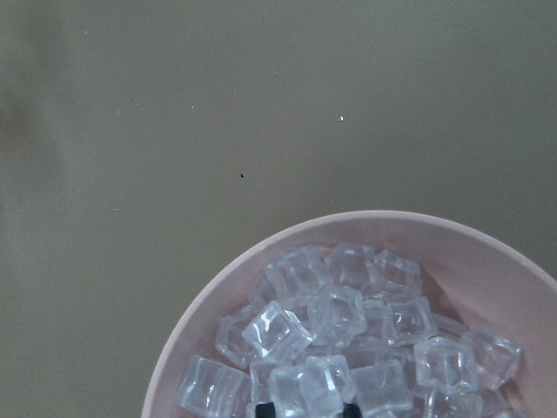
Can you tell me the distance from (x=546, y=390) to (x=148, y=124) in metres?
0.289

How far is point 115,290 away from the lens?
0.904ft

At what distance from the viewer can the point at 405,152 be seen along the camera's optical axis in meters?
0.279

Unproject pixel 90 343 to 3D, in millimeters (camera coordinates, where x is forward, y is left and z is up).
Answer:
(270, 126, -88)

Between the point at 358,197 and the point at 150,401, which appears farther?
the point at 358,197

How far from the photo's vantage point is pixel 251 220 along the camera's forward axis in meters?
0.278

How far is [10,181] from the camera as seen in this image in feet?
0.970

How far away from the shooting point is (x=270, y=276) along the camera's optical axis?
0.631 ft

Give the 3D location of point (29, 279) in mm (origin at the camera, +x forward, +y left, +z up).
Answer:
(281, 174, -47)

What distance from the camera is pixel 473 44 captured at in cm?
29.1

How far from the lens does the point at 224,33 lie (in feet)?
1.004

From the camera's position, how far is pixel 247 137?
0.289m

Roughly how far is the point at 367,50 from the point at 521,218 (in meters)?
0.158

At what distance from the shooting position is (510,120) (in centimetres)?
27.9

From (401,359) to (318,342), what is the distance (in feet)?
0.149

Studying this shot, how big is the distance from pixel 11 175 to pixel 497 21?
372mm

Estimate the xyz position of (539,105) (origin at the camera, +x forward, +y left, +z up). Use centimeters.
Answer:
(27.9, -18.0, 7.3)

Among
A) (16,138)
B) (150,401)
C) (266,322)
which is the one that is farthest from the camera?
(16,138)

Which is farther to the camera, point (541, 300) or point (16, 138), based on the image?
point (16, 138)

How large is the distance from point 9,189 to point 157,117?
0.120 m

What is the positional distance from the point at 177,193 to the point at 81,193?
0.071 meters

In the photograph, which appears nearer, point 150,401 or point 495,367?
point 150,401

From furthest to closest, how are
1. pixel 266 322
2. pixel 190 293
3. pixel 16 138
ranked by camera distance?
1. pixel 16 138
2. pixel 190 293
3. pixel 266 322
